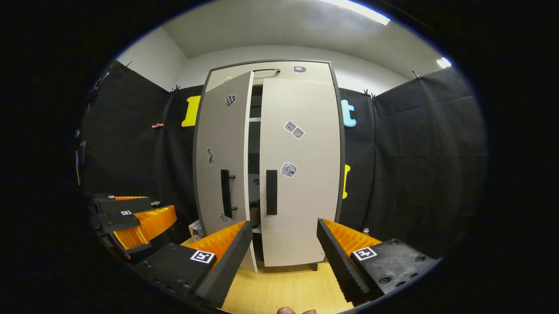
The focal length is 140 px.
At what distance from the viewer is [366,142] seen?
44.35 inches

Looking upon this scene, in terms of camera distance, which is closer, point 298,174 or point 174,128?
point 298,174

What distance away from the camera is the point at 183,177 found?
0.879 m

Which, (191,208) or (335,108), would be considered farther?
(191,208)

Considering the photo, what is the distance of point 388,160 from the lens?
972 millimetres

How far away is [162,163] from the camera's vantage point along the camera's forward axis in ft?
2.662

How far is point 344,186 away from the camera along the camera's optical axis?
3.639 feet

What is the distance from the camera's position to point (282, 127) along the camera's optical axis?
0.382 metres

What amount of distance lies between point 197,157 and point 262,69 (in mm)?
439

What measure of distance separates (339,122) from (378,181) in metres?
1.034

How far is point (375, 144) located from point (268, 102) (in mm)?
1235

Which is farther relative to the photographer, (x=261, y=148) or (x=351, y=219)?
(x=351, y=219)

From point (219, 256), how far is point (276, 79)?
487 millimetres

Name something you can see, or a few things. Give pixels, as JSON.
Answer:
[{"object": "pale wooden floor", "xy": [288, 290]}]

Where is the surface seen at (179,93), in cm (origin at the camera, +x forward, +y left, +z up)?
(85.5, 89.2, 67.0)

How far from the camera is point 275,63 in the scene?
44.3cm

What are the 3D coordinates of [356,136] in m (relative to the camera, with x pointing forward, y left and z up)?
(1.121, -0.685, 0.248)

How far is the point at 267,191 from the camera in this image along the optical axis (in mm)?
359
